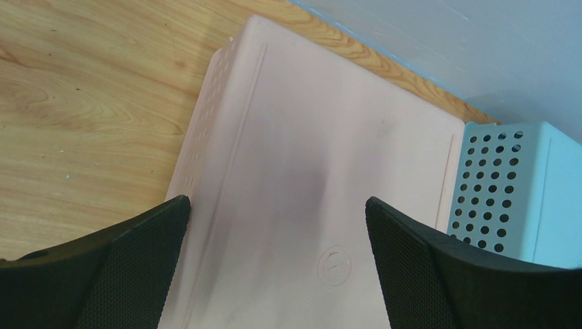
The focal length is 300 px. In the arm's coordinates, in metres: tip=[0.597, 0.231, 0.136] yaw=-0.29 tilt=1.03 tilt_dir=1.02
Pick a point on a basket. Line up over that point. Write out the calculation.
Basket: at (516, 210)
Spot straight below the gripper: (265, 200)
Gap right in the picture: about 0.260 m
Gap up in the picture: about -0.011 m
Picture right, in the arm's axes = (cos(yaw), sin(yaw)) = (cos(-0.29), sin(-0.29)) = (0.958, -0.286)
Picture up, in the arm's axes = (-sin(yaw), cos(yaw)) = (0.286, 0.958)
Move = gap right * picture right + gap up * picture up = 0.260 * (0.958, -0.286) + (-0.011) * (0.286, 0.958) = (0.246, -0.085) m
Target = tip + move = (0.597, 0.231) + (0.246, -0.085) = (0.843, 0.146) m
Length of the move = sqrt(0.246^2 + (-0.085)^2) = 0.260 m
Already lined up (within 0.02 m)? 0.260 >= 0.02, so no
